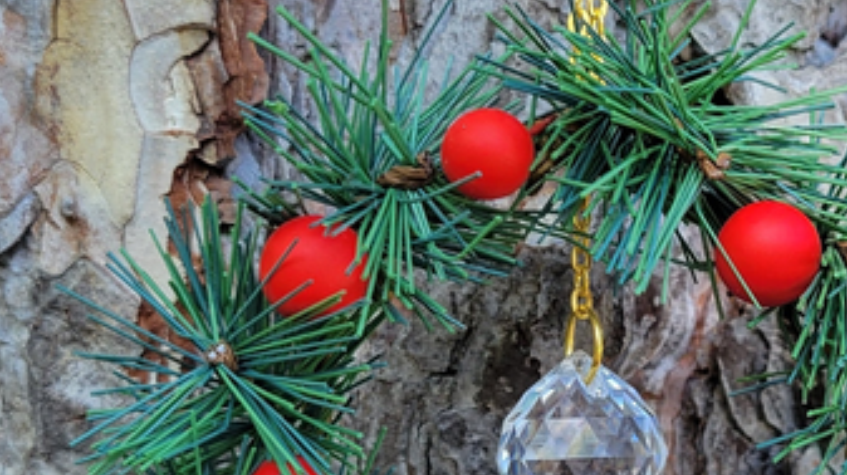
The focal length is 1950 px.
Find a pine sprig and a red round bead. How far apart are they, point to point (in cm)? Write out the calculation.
Pine sprig: at (664, 119), depth ≈ 34.0 cm
Red round bead: at (767, 252), depth ≈ 33.9 cm
Gap across the image ≈ 2.9 cm
Depth gap = 34.0 − 33.9 = 0.1 cm
Straight-line distance = √(gap across the image² + depth gap²) = √(2.9² + 0.1²) = 2.9 cm
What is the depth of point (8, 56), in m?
0.376
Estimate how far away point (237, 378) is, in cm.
33.9
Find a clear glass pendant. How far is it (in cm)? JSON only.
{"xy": [581, 451], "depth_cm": 35.9}
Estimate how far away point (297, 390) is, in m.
0.340
